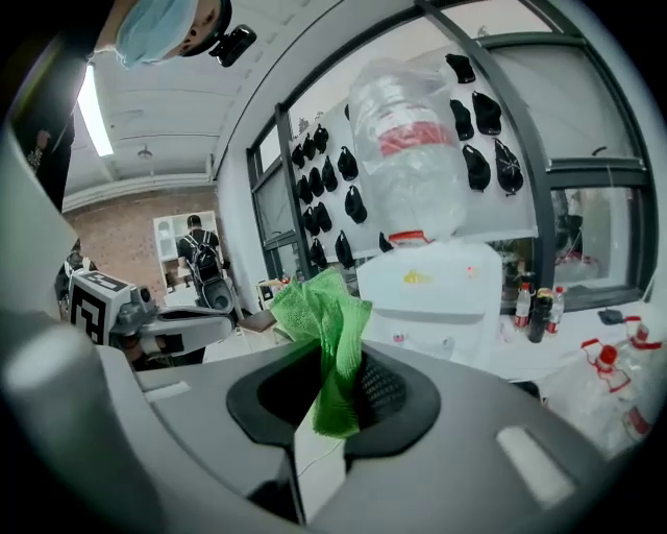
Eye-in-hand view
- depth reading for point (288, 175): 135.3 cm
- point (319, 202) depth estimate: 128.6 cm
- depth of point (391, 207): 33.6 cm
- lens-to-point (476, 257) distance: 21.0 cm
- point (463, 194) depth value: 25.5 cm
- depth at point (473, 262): 21.1 cm
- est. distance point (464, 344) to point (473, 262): 18.3 cm
